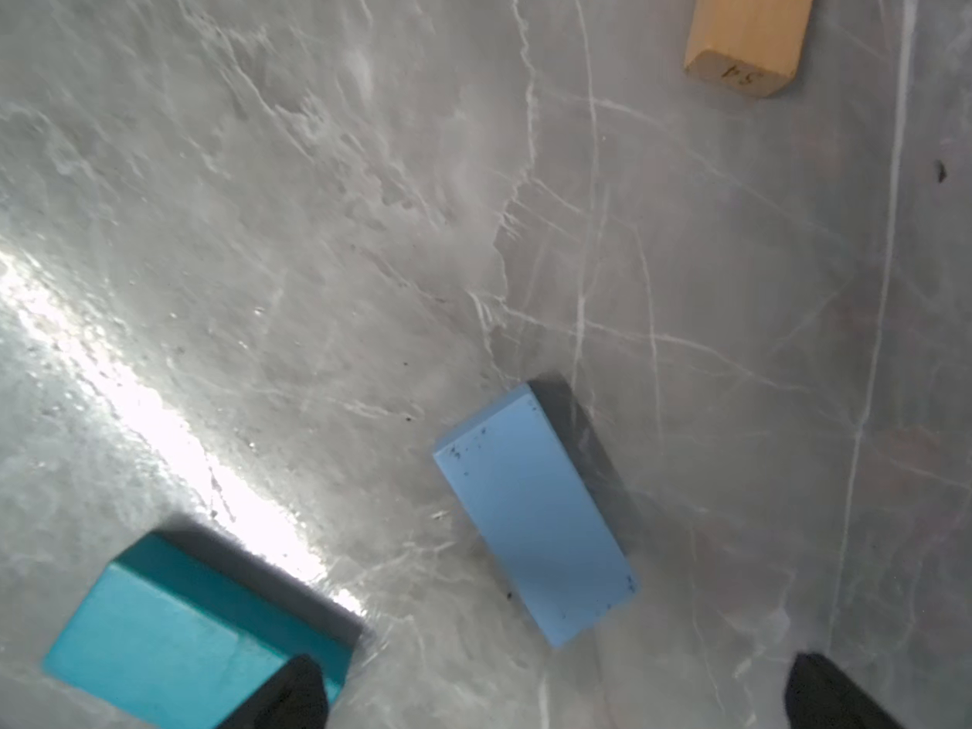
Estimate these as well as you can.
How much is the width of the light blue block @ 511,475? Something like 2.9 centimetres.
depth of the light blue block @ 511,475 The light blue block @ 511,475 sits about 13.1 centimetres away.
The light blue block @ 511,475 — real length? 6.3 centimetres, roughly.
